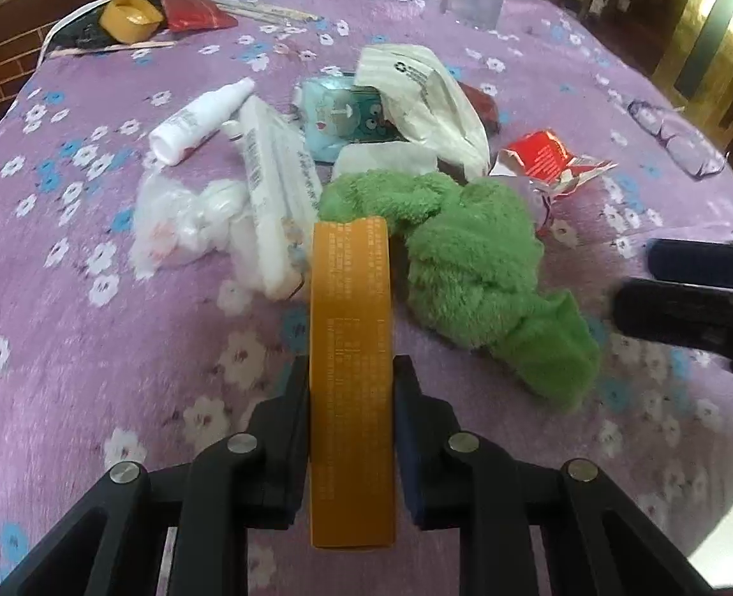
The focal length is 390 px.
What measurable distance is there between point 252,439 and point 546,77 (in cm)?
48.6

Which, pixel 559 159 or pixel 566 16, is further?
pixel 566 16

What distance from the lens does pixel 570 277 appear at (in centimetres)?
22.6

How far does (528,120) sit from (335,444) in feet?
1.11

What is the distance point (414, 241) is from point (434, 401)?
7.3 cm

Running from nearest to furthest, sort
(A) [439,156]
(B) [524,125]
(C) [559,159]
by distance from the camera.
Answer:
(A) [439,156]
(C) [559,159]
(B) [524,125]

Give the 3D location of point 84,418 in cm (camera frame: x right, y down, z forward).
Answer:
(-13.6, 6.2, 14.9)

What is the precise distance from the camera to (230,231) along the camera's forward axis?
176 mm

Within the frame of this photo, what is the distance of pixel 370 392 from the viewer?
106mm

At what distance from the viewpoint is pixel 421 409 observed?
0.314 feet

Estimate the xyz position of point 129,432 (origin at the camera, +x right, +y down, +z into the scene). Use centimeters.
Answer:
(-10.9, 6.5, 15.1)

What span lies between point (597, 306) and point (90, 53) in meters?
0.57

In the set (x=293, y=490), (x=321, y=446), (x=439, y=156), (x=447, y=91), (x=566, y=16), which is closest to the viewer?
(x=293, y=490)

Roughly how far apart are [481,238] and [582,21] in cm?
336.3

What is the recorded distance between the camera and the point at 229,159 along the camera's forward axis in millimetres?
244

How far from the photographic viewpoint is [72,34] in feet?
0.99

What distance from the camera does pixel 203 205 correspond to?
0.17m

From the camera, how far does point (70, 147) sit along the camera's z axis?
0.778ft

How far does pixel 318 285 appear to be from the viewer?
115 millimetres

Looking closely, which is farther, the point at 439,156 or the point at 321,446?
the point at 439,156

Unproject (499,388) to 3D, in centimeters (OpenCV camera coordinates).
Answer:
(6.7, 4.6, 18.5)

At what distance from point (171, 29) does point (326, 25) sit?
7.25 inches

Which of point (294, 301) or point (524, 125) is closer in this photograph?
point (294, 301)
